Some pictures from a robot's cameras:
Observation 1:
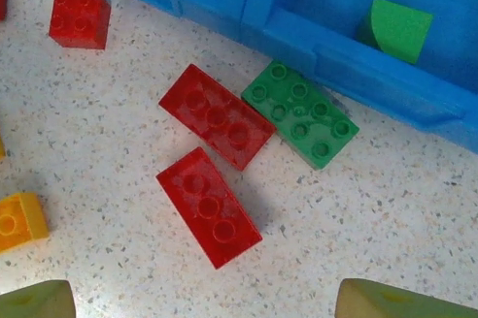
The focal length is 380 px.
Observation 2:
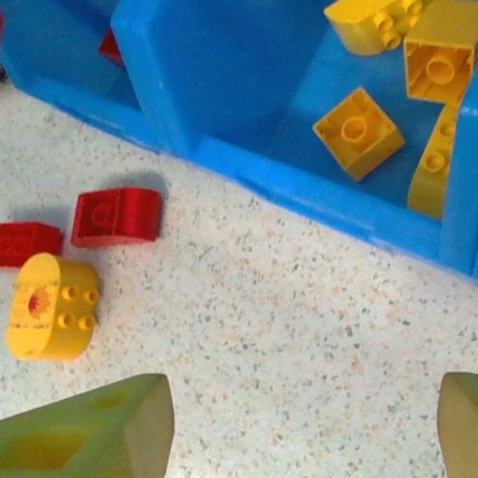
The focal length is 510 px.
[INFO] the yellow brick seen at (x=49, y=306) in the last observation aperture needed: 5.1 cm.
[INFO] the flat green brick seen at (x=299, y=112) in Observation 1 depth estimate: 21.6 cm.
